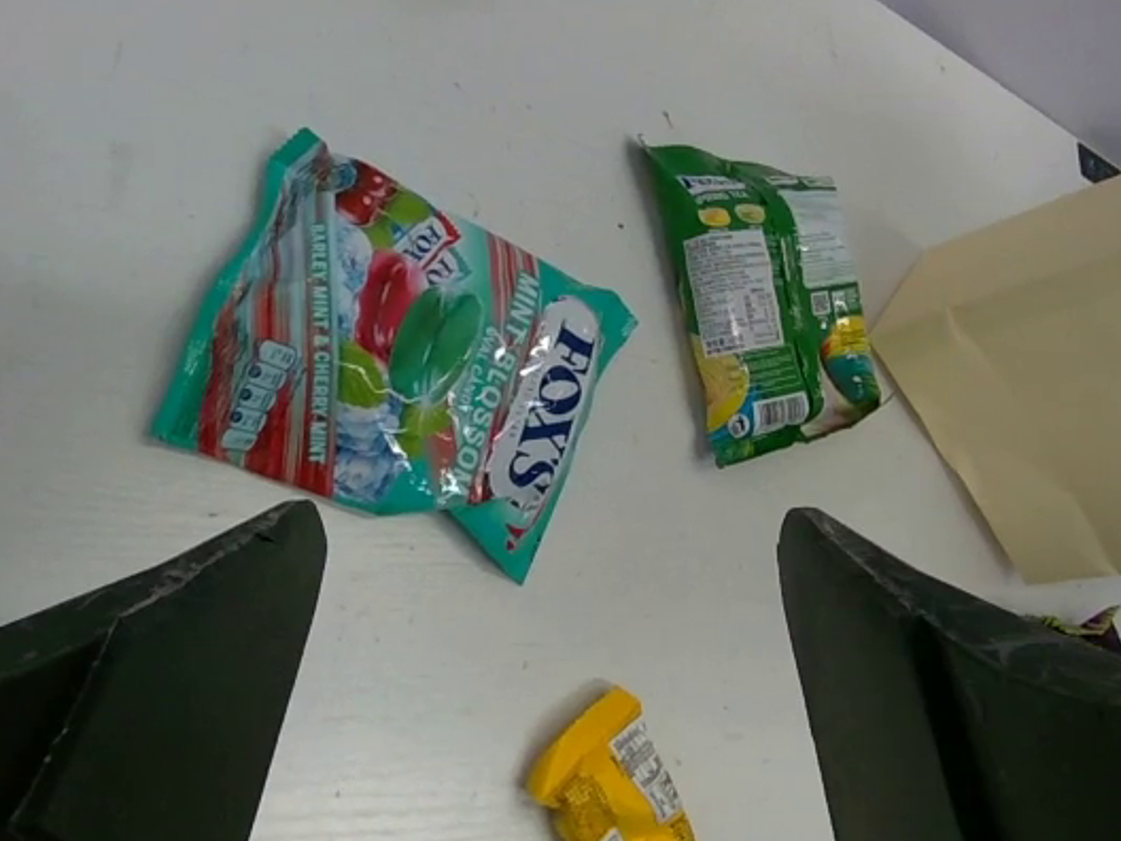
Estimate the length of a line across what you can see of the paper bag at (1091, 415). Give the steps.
True span ≈ 22.9 cm
Edges: (1068, 196), (1108, 572)
Span in the image = √((1108 − 1068)² + (572 − 196)²) = 378 px
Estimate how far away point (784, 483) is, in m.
0.45
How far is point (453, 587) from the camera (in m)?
0.34
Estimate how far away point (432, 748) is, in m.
0.32
